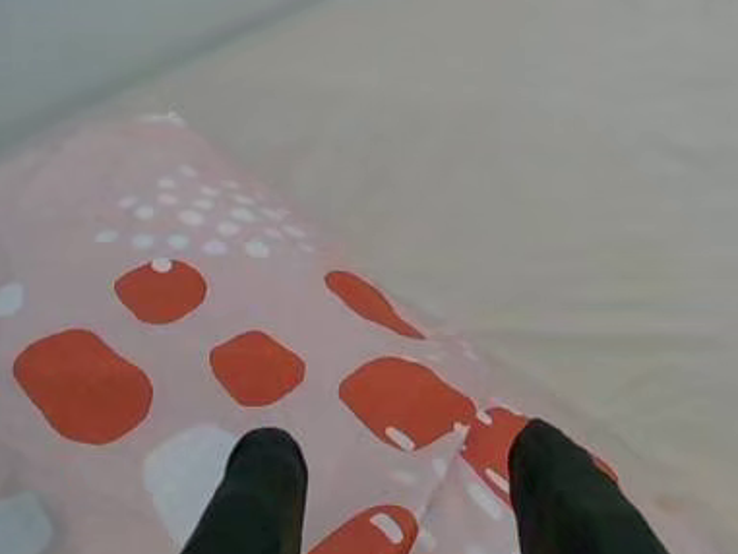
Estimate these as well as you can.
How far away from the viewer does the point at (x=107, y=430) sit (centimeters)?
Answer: Roughly 31.4 cm
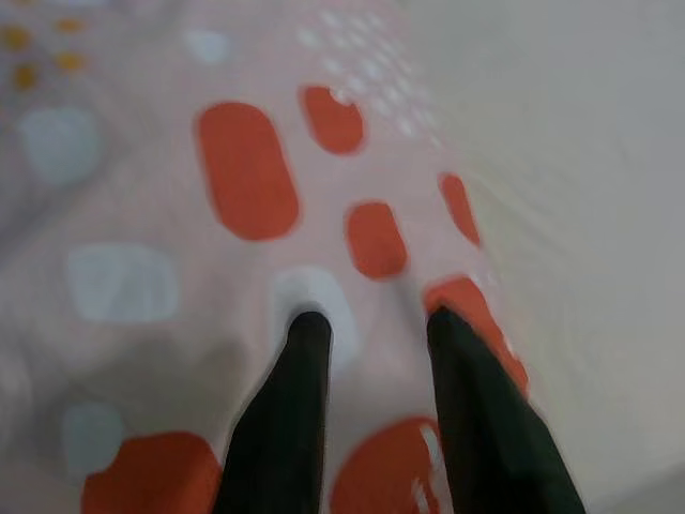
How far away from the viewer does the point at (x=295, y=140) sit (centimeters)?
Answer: Roughly 20.8 cm
